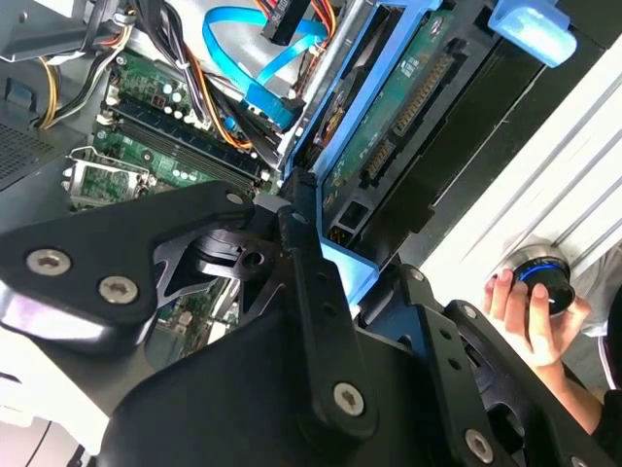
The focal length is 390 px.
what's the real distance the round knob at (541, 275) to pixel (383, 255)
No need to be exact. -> 0.36 m
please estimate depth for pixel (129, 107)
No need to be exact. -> 0.32 m
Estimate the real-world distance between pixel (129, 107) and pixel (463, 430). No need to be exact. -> 0.34 m
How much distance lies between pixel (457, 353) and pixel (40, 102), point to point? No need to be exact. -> 0.41 m
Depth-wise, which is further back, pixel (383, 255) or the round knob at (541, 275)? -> The round knob at (541, 275)
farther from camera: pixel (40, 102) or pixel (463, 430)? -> Pixel (40, 102)
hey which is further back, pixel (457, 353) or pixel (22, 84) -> Pixel (22, 84)
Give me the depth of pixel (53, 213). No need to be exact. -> 0.37 m
